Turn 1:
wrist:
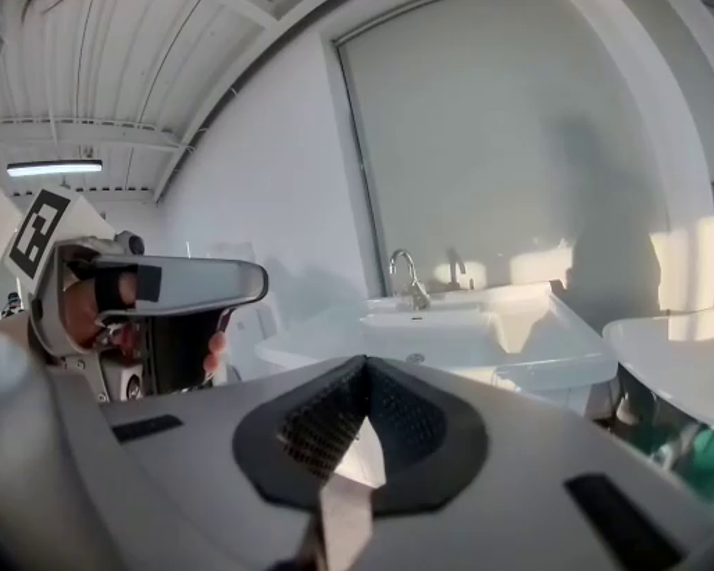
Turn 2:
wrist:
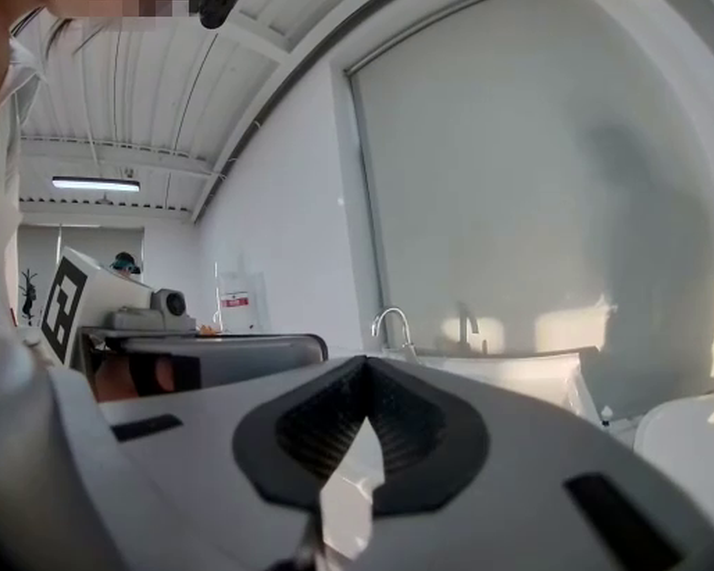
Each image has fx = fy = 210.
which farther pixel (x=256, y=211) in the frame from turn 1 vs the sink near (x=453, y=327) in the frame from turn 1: pixel (x=256, y=211) in the frame from turn 1
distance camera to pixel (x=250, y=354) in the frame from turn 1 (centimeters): 139.6
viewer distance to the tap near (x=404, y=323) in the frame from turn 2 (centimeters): 65.3
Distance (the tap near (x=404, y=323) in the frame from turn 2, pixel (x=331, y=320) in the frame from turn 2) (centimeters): 43.7
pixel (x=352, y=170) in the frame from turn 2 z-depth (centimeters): 91.2
